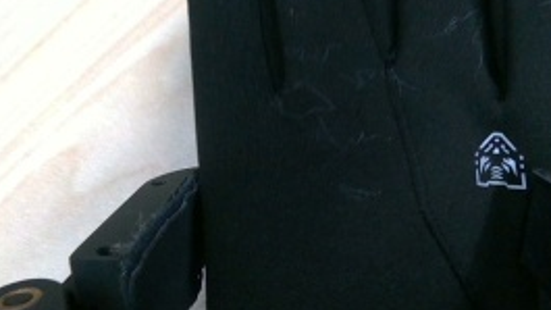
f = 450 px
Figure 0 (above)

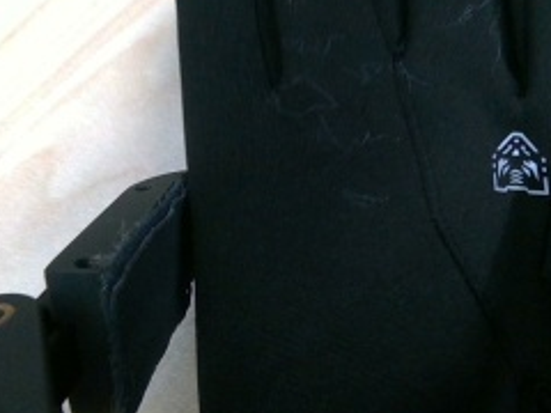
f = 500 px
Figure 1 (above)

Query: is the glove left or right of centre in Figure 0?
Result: right
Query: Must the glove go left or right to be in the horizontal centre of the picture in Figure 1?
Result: left
